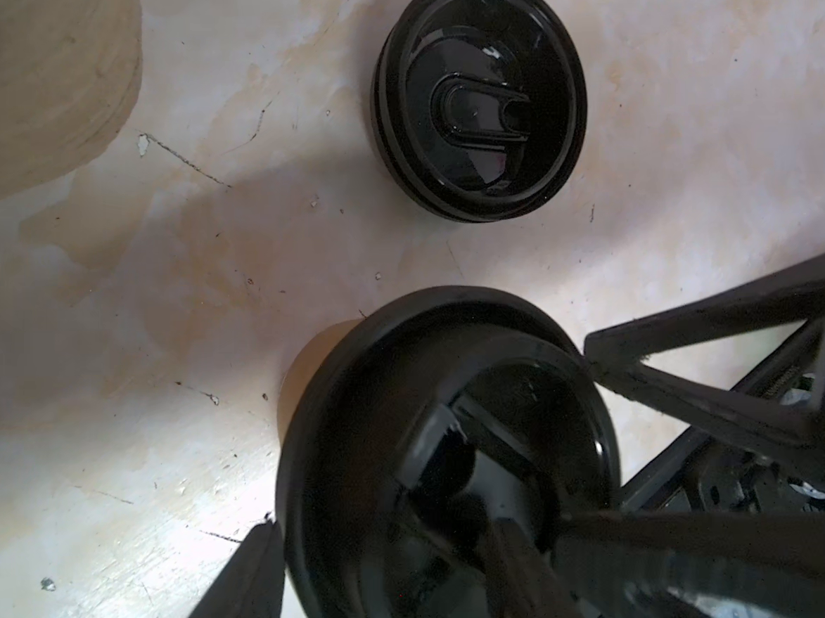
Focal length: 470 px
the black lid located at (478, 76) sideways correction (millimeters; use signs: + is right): 43
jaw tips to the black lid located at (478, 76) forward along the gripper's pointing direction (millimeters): 158
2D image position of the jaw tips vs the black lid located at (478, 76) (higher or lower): lower
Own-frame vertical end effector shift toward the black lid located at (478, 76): up
